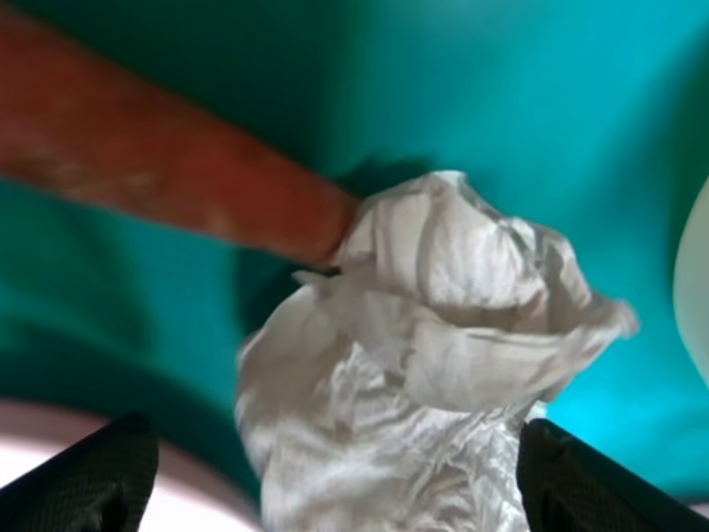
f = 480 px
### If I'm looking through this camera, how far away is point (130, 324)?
Approximately 102 mm.

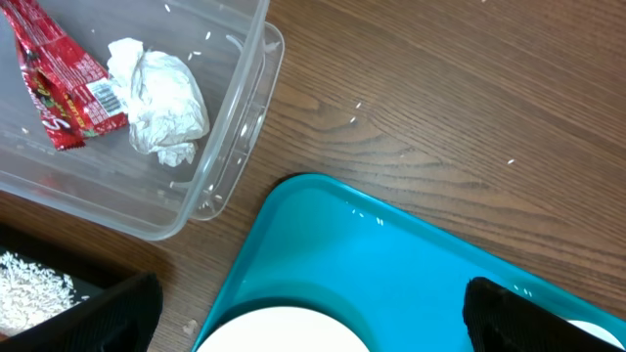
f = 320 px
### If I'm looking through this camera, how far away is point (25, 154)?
Approximately 288 mm.

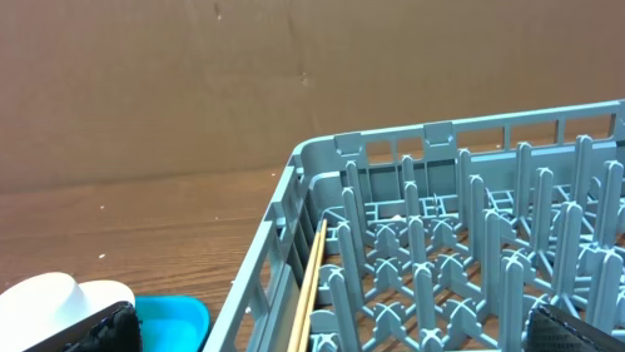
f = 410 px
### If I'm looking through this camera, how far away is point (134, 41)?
Approximately 616 mm.

